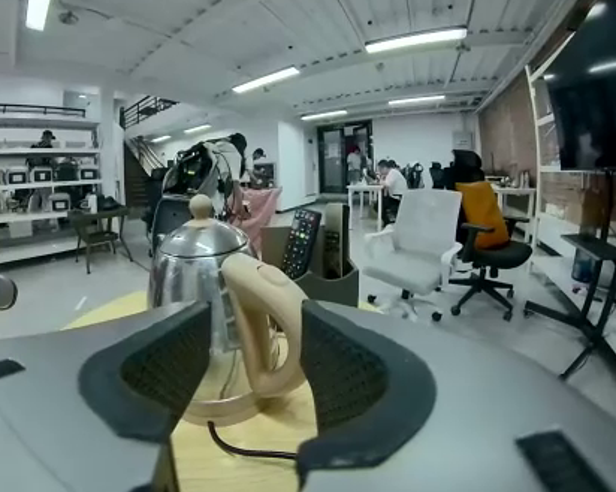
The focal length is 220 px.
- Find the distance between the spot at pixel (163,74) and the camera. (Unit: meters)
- 2.558 meters
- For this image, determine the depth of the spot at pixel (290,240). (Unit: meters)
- 0.388 meters
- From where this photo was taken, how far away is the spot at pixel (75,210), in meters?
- 1.923 meters
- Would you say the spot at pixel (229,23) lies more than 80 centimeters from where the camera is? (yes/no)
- yes
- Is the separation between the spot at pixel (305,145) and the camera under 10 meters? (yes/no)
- yes
